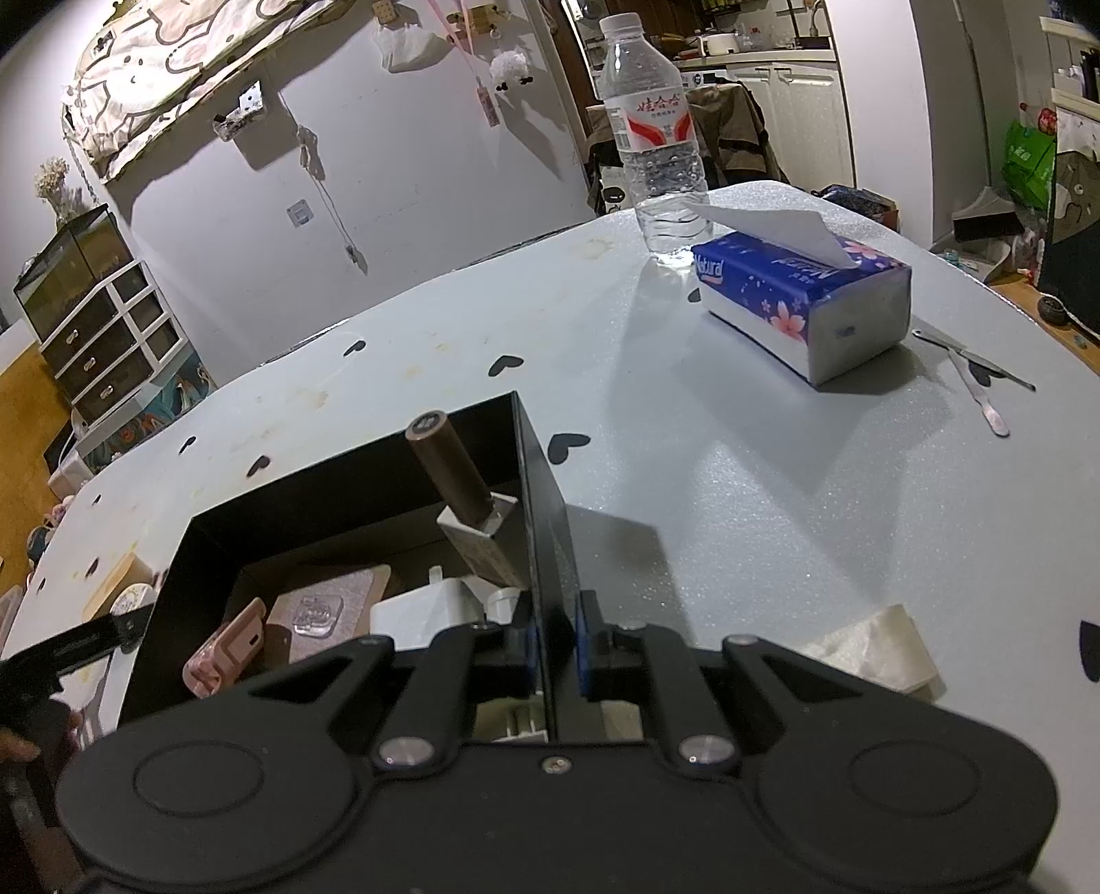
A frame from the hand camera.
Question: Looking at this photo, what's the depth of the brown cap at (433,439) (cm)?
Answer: 17.2 cm

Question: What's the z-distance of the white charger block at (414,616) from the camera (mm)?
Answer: 189 mm

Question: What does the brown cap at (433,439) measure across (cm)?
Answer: 1.7 cm

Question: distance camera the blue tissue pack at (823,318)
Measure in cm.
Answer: 22.5 cm

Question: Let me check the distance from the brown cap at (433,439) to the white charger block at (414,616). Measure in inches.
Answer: 2.8 in

